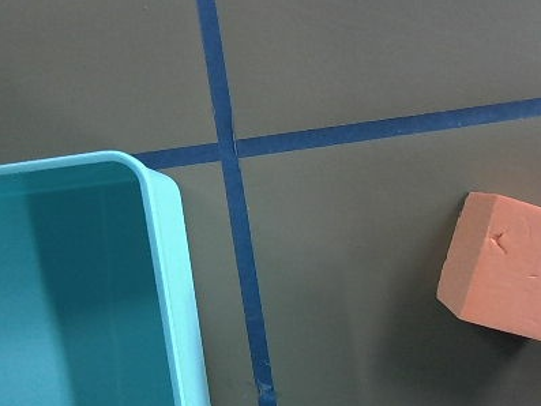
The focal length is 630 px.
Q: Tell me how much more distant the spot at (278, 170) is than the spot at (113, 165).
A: 8.9 cm
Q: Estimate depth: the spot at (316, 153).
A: 34.3 cm
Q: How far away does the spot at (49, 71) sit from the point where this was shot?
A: 34.7 cm
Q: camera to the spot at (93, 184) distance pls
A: 34.8 cm
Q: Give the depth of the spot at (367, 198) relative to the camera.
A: 34.3 cm
